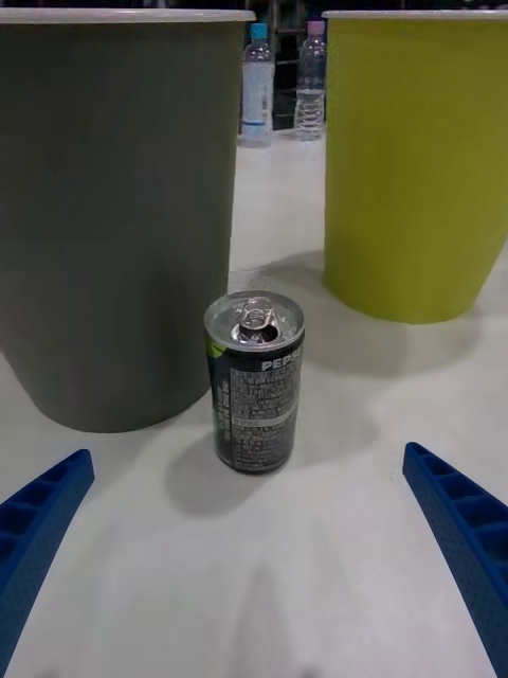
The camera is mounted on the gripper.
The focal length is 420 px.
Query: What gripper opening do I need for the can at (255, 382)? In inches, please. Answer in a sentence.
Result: The width of the can at (255, 382) is 1.9 in.
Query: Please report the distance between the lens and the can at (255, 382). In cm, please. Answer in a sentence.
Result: The distance from the camera to the can at (255, 382) is 20.8 cm.
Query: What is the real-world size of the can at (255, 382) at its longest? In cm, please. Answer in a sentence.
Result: Along its longest axis, the can at (255, 382) measures 11.1 cm.
